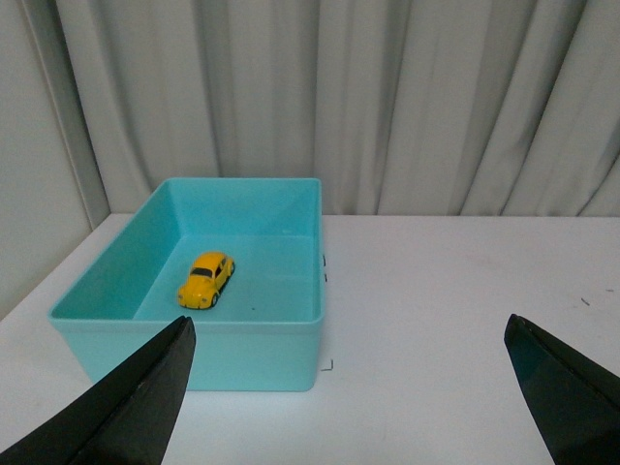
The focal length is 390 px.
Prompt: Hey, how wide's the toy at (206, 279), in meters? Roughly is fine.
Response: 0.04 m.

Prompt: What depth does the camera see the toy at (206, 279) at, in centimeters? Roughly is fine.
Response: 47 cm.

